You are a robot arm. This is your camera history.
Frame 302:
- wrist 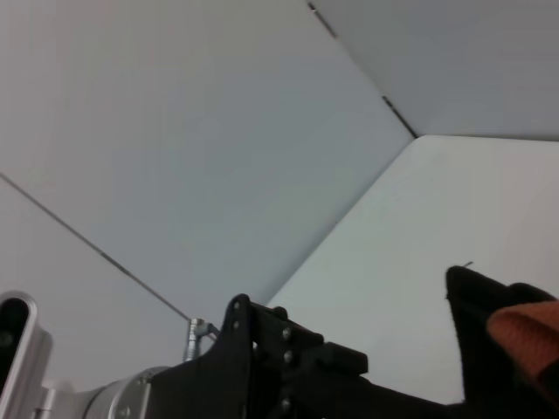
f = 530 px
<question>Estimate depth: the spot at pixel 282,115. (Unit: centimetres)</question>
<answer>68.0</answer>
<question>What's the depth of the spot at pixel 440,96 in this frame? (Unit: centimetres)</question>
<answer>65.1</answer>
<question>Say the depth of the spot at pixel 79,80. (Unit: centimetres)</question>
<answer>57.4</answer>
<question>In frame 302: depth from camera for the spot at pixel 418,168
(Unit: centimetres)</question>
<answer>71.5</answer>
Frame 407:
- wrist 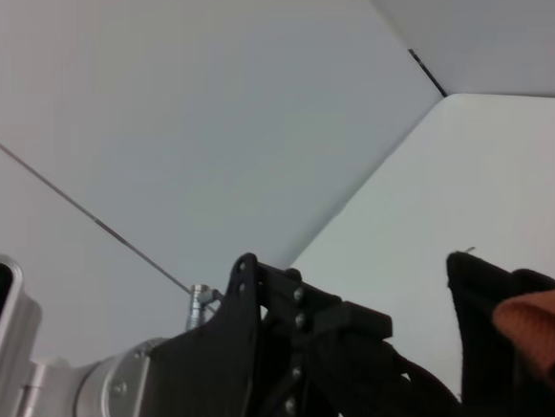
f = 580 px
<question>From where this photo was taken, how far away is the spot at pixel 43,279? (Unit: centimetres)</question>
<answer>61.2</answer>
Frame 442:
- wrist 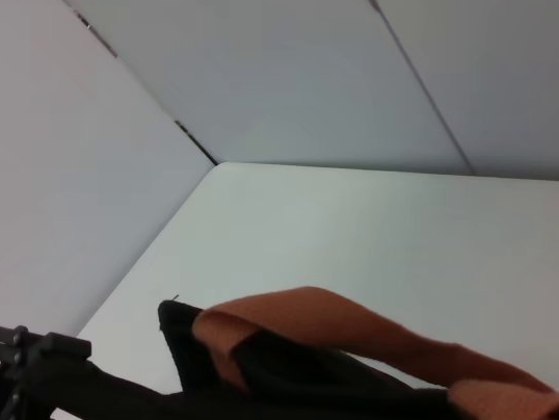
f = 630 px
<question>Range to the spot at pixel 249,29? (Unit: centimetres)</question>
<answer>56.9</answer>
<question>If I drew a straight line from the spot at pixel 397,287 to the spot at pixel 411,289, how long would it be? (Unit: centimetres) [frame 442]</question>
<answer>1.5</answer>
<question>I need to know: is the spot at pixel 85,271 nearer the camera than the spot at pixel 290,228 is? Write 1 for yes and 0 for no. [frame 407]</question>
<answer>1</answer>
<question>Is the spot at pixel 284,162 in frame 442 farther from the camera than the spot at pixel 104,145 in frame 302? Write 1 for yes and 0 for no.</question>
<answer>1</answer>
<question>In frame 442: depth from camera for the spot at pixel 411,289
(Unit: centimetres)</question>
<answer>50.6</answer>
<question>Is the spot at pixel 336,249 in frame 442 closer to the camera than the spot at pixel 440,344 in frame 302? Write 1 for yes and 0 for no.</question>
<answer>0</answer>
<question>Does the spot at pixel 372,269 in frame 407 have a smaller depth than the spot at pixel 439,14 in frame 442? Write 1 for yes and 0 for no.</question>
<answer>0</answer>
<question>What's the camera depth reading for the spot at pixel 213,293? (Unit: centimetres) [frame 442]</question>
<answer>66.8</answer>
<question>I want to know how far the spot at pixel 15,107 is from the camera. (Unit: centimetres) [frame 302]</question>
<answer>55.3</answer>
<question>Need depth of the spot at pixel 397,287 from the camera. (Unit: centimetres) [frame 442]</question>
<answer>51.7</answer>
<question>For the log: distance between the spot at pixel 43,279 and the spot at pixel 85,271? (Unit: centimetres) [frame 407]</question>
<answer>4.1</answer>
